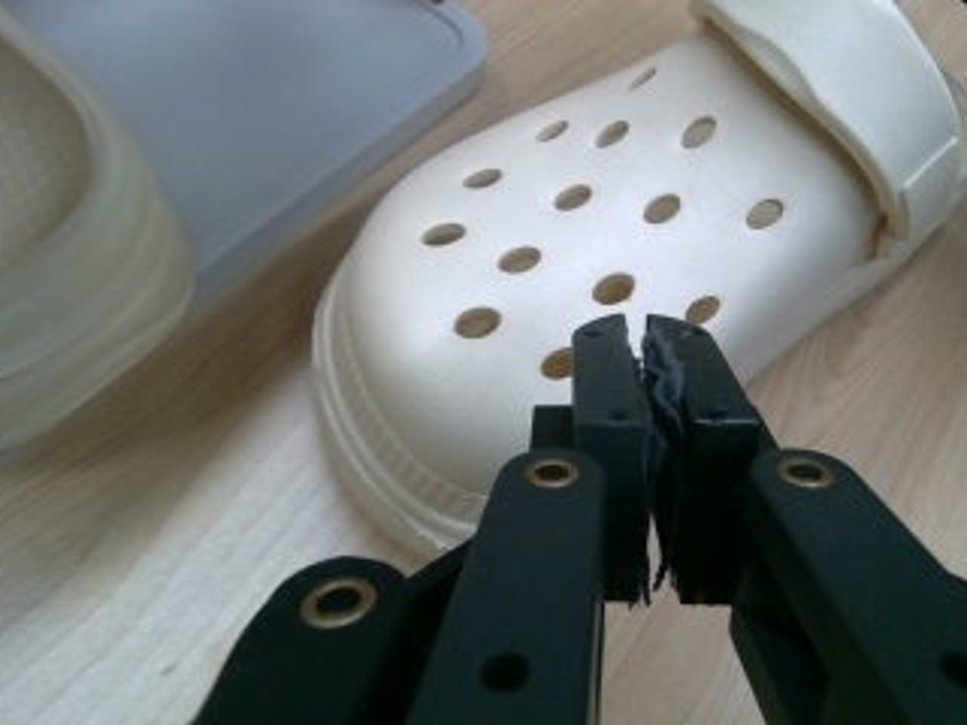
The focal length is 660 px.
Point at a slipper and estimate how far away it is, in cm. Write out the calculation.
Pixel: (711, 191)
Endpoints: (322, 425), (934, 65)
Size in pixels = √((934 − 322)² + (425 − 65)²) = 710 px
Physical size ≈ 17.8 cm
Distance from the camera = focal length × physical size / size in pixels = 660 × 17.8 / 710 = 16.5 cm
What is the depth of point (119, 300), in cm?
13.4
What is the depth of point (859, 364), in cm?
24.1
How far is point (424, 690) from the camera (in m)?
0.047
